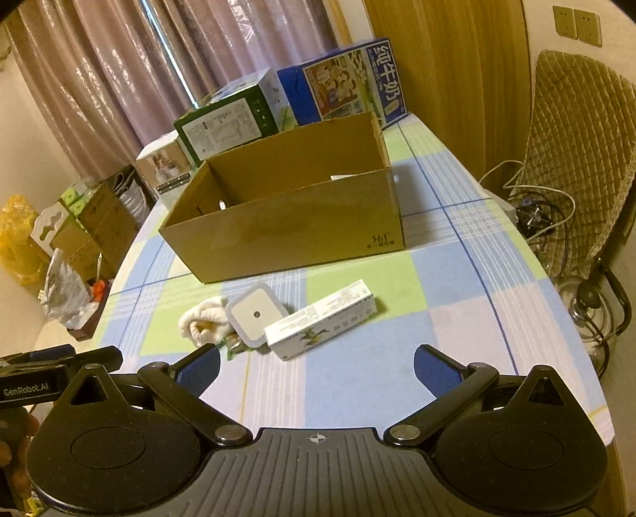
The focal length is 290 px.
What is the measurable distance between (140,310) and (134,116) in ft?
4.604

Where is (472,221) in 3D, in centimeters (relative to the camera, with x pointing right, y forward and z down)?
(22.8, 38.8, -7.8)

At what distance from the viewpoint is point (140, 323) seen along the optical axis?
468 millimetres

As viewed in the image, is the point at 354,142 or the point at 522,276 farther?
the point at 354,142

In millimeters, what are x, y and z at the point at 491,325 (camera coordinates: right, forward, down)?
(190, 280, 55)

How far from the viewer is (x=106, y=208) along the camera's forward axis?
1.157 metres

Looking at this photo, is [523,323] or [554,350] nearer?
[554,350]

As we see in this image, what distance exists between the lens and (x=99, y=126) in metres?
1.258

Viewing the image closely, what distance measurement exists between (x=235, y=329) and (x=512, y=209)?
0.751 meters

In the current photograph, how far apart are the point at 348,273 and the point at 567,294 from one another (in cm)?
41.4

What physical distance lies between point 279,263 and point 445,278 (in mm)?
230

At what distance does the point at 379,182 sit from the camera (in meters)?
0.315

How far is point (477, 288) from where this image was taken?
1.040ft

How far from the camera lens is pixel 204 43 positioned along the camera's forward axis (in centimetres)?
107.3

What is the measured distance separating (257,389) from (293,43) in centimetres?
155.1

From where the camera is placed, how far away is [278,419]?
28.8 cm

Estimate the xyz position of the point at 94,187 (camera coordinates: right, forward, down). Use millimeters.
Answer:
(-1156, 1178, -449)

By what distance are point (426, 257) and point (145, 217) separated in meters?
1.639

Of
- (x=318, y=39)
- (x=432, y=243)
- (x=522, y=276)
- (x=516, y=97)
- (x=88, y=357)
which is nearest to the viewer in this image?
(x=88, y=357)

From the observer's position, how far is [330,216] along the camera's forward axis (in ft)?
1.164

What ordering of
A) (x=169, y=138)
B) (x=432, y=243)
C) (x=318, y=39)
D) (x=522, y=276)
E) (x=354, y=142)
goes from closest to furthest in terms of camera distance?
(x=522, y=276) → (x=432, y=243) → (x=354, y=142) → (x=169, y=138) → (x=318, y=39)

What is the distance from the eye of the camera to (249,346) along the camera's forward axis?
0.339 meters

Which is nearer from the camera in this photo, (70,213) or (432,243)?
(432,243)
